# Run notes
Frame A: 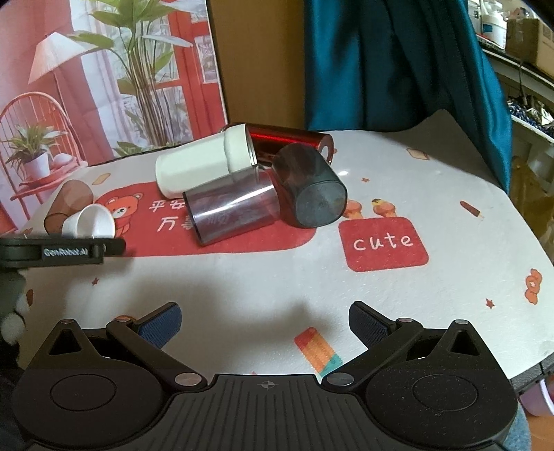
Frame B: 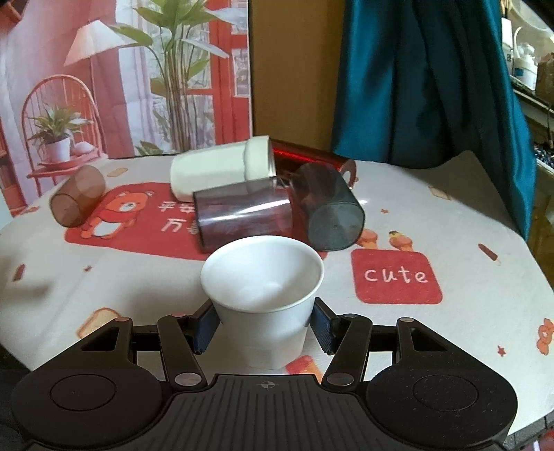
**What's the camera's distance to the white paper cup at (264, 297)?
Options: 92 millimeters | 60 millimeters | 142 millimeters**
142 millimeters

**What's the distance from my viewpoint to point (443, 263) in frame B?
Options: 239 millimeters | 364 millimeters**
239 millimeters

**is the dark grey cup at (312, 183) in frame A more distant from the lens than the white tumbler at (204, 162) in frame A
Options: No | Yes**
No

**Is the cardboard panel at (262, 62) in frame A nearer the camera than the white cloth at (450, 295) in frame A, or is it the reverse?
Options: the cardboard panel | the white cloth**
the white cloth

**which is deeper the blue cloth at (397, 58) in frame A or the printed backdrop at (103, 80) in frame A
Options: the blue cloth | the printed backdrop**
the printed backdrop

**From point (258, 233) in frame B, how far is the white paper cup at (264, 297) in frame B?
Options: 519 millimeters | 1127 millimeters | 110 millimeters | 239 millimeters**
110 millimeters

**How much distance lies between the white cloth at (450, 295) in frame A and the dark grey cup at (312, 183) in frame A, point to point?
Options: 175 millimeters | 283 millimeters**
175 millimeters

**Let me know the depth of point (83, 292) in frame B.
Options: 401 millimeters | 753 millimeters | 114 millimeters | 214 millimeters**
214 millimeters

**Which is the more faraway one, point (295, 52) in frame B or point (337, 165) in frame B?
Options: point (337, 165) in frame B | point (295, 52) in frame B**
point (295, 52) in frame B

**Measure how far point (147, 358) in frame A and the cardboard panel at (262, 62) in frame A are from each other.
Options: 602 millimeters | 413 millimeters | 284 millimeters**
602 millimeters

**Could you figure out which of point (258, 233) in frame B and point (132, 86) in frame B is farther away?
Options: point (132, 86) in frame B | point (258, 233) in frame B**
point (132, 86) in frame B

